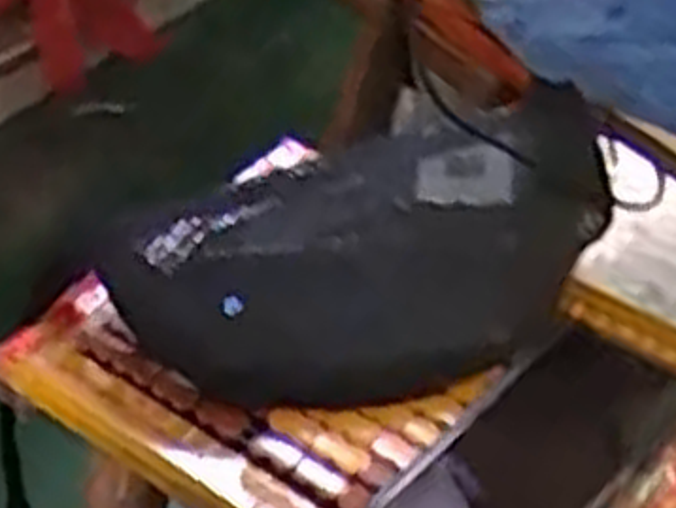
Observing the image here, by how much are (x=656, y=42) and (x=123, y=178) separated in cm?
86.0

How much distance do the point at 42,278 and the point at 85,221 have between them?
8.4cm

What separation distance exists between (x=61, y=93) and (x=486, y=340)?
108.5 centimetres

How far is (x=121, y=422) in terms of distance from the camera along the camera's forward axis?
28.49 inches

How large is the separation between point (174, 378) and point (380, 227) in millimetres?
140

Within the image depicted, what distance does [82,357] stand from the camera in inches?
29.56

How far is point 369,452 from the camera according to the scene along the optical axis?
0.700 meters

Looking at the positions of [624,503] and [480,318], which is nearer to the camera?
[624,503]

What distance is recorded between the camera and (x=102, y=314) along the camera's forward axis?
0.762 metres

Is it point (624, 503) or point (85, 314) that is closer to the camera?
point (624, 503)

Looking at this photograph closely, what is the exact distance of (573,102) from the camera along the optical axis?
1.015 metres

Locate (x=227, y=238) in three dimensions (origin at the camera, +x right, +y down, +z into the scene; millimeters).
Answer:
(-58, -8, 736)

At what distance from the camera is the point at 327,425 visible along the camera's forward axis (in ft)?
2.318

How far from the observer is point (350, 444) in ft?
2.309

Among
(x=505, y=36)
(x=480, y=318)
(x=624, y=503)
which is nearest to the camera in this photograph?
(x=624, y=503)

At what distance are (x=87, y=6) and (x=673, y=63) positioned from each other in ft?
3.246

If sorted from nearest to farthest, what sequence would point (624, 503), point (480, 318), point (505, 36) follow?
point (624, 503)
point (480, 318)
point (505, 36)

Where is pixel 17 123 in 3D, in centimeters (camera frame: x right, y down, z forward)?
(-38.7, -15.7, 169.2)

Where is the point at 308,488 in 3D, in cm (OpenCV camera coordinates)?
(-1.4, 11.1, 68.2)

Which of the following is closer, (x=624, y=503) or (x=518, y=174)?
(x=624, y=503)

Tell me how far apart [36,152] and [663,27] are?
93.8cm

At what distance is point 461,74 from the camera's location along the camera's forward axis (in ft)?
3.621

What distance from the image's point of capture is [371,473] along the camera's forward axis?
0.694 meters
